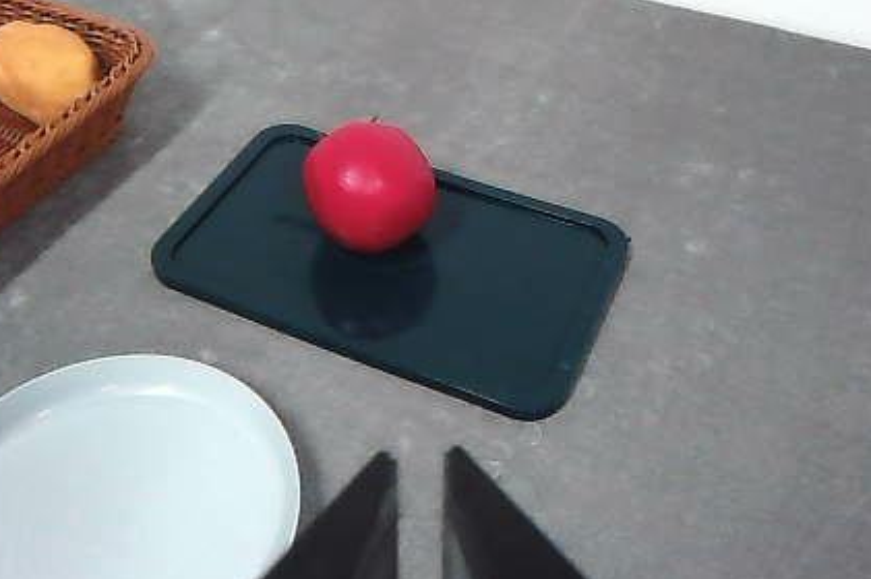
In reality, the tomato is 7 cm wide.
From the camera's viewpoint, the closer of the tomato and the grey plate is the grey plate.
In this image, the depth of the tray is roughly 55 cm.
